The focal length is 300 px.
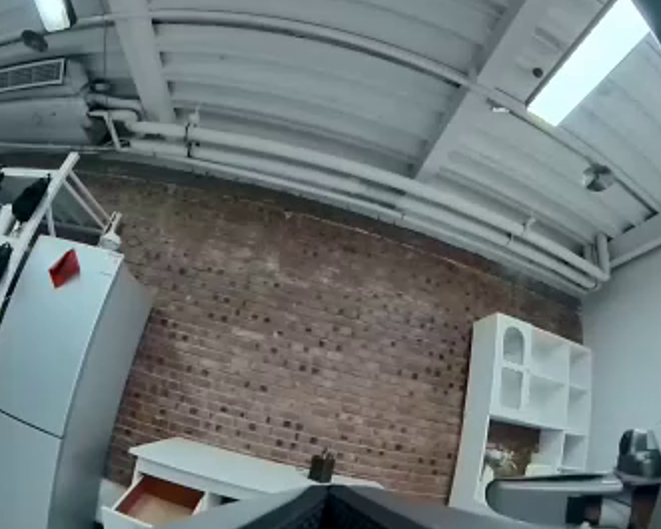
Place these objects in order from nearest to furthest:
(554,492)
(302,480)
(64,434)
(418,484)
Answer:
(554,492), (64,434), (302,480), (418,484)

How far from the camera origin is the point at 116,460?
1.264 meters

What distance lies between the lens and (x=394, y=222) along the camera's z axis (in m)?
2.348

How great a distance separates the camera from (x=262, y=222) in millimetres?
2138

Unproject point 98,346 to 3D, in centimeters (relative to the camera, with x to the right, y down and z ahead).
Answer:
(-104.8, 31.8, 111.6)

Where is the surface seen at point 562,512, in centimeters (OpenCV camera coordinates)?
(15.7, 15.0, 12.5)

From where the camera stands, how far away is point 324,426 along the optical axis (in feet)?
5.212

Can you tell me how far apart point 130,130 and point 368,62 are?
1680mm

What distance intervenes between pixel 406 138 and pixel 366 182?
1.451ft

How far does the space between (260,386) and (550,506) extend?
5.564 ft

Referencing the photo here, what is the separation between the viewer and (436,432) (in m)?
1.684

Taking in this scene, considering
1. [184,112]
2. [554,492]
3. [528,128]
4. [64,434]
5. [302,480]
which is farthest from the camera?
[184,112]

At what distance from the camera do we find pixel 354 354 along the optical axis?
1825mm

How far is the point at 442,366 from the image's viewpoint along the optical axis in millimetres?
1897

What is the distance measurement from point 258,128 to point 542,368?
269.6 cm

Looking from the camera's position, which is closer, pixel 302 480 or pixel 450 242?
pixel 302 480

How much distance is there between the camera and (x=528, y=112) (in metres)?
1.578

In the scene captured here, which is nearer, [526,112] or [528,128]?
[526,112]

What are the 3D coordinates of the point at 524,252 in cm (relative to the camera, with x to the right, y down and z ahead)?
(147.4, -14.8, 213.6)

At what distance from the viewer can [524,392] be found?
5.199ft

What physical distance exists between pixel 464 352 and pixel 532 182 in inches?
53.99

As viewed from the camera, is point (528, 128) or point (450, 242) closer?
point (528, 128)

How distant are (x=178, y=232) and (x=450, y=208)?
1913mm
